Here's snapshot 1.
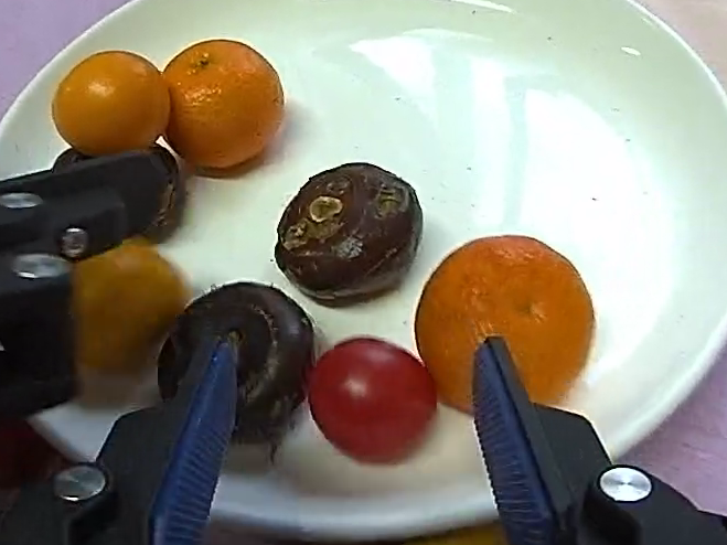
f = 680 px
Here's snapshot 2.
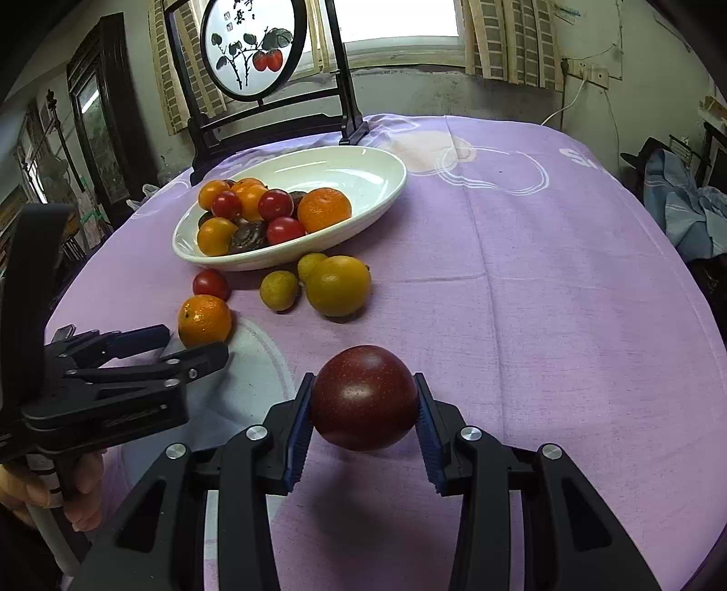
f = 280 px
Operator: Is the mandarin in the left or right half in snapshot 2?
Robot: left
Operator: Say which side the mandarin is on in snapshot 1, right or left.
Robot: right
